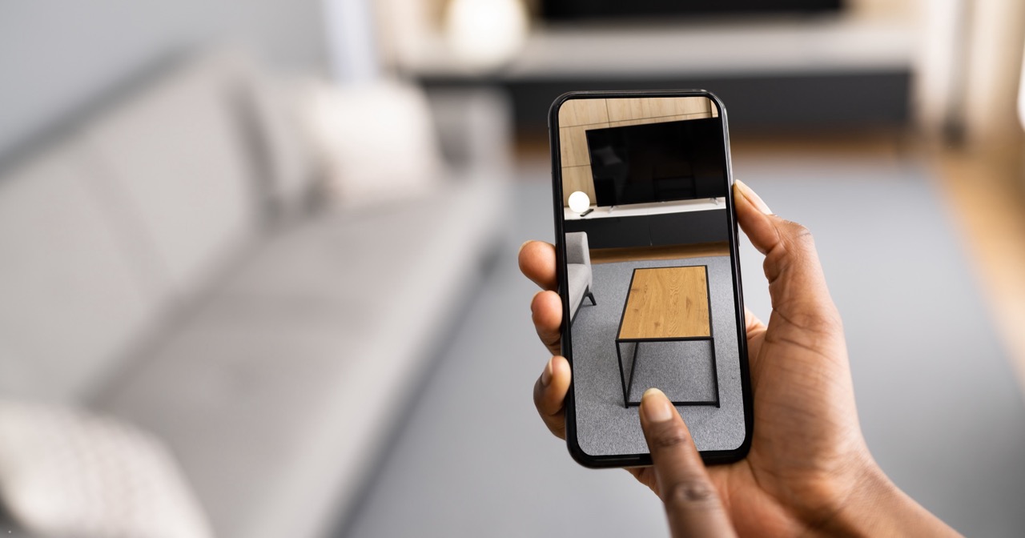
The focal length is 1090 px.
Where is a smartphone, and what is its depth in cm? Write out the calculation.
Position in the image: (647, 271)
Edges: (634, 94), (650, 462)
Apparent span = √((650 - 634)² + (462 - 94)²) = 368 px
Actual span ≈ 14.4 cm
Depth = focal length × actual span / apparent span = 1090 × 14.4 / 368 = 42.7 cm
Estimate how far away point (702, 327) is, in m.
0.427
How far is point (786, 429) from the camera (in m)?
0.442
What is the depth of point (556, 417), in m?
0.442
